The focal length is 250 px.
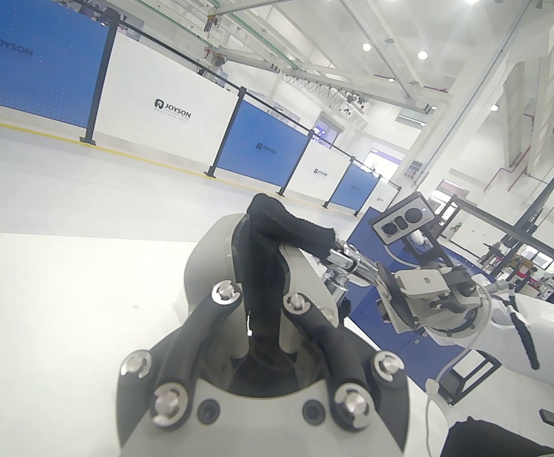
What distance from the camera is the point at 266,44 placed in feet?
19.962

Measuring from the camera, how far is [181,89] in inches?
113.58

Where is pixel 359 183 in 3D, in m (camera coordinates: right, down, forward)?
(1.634, -0.882, 5.046)

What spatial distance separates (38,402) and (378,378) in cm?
31.7

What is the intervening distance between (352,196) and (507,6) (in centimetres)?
360.6

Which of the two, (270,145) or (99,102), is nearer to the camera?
(99,102)

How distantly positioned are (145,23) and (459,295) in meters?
6.695

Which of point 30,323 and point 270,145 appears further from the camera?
point 270,145

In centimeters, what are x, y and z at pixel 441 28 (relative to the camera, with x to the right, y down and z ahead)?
(274.8, -333.7, 413.6)

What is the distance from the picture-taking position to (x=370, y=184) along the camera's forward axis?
523.2cm

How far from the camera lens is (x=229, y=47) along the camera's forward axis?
20.217 feet

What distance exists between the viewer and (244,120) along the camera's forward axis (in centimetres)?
348.6

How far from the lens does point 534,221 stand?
2354mm

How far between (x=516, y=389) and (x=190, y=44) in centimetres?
790.0

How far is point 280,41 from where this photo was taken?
6104mm

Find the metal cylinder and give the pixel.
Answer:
[344,260]

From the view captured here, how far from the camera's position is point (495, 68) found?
3977mm

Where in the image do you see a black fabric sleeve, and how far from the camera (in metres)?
(274, 240), 0.123 metres

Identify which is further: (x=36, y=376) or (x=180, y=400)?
(x=36, y=376)
